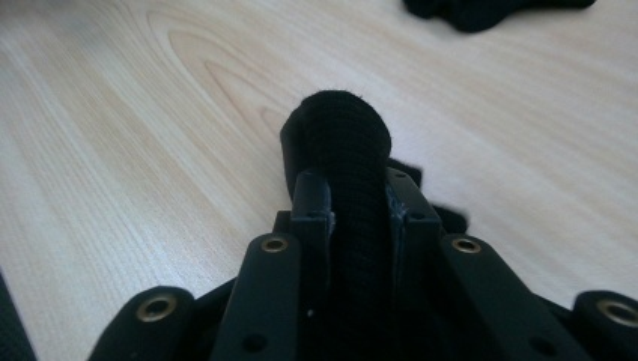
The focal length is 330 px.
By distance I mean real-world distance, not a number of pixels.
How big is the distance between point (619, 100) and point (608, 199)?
0.173 feet

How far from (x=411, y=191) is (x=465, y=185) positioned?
0.058 meters

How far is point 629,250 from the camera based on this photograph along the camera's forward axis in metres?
0.115

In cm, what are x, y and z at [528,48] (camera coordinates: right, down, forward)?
(10.6, -6.6, 16.3)

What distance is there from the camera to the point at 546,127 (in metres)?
0.141

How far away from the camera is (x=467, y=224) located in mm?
124

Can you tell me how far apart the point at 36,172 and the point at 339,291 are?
15.9 centimetres

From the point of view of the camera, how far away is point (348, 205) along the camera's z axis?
0.288 feet

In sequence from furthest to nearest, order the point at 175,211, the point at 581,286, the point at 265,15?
the point at 265,15
the point at 175,211
the point at 581,286

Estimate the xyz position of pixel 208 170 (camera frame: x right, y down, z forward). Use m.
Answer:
(-0.049, -0.004, 0.145)

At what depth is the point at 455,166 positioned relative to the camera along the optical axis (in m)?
0.136

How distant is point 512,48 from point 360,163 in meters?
0.127

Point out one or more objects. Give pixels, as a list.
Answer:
- cloth [482,12]

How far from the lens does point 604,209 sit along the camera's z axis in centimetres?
12.2

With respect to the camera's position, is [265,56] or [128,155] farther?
[265,56]

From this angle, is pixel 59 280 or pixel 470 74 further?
pixel 470 74

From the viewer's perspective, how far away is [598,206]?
0.123 meters

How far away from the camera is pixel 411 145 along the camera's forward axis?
142mm
